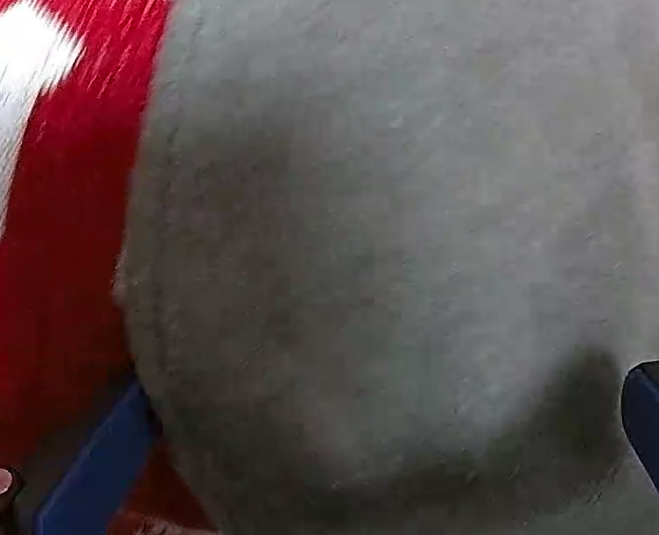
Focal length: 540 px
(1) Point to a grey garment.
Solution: column 477, row 134
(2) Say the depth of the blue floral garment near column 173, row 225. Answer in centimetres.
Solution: This image doesn't seem to have a blue floral garment in it.
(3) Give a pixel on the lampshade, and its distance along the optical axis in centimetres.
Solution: This image doesn't seem to have a lampshade in it.
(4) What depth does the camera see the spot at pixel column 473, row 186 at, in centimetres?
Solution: Somewhere near 11.1 cm.
